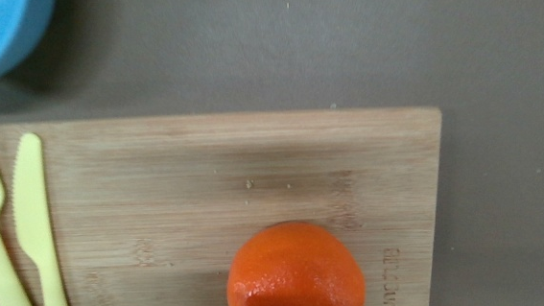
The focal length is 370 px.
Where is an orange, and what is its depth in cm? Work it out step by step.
Position in the image: (296, 288)
Edges: (227, 293), (364, 293)
Size in the image = 364 - 227 = 137 px
Actual size ≈ 7.0 cm
Depth = focal length × actual size / size in the image = 370 × 7.0 / 137 = 18.9 cm
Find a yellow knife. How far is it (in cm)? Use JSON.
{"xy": [32, 221], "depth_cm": 22.1}
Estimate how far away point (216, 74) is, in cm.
21.5
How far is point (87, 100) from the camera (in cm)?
21.9
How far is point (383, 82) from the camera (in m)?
0.216
